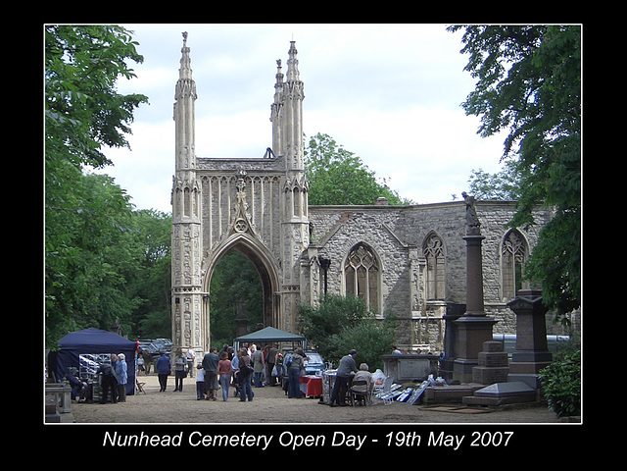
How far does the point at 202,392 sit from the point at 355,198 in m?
33.5

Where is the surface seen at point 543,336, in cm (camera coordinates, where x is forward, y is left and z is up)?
(1983, -497, -217)

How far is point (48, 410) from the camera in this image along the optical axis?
603 inches

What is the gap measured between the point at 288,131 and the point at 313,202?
16.2 metres

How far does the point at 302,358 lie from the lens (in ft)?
81.3

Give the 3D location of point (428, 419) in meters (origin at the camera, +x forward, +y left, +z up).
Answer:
(16.78, -2.11, -3.36)

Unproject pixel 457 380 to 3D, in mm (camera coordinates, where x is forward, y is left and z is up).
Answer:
(21812, -3414, -3437)

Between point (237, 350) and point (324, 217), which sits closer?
point (237, 350)

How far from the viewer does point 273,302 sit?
3959 centimetres

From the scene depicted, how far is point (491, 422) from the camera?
16.2 meters

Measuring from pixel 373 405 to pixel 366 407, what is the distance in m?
0.47

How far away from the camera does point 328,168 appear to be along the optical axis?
5878 cm

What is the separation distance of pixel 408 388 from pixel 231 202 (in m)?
19.1

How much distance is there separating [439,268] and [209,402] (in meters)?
19.0

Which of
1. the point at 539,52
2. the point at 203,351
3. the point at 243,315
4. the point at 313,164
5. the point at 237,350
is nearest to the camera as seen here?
the point at 539,52

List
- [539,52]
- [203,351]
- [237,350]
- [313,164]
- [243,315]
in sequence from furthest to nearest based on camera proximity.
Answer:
[313,164], [243,315], [203,351], [237,350], [539,52]

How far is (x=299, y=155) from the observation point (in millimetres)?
39281

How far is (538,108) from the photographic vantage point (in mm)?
22109

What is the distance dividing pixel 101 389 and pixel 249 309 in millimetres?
34470

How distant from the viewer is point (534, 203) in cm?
2153

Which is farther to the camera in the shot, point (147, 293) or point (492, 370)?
point (147, 293)

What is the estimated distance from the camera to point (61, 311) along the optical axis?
18.0 metres

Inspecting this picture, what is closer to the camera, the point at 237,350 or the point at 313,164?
the point at 237,350
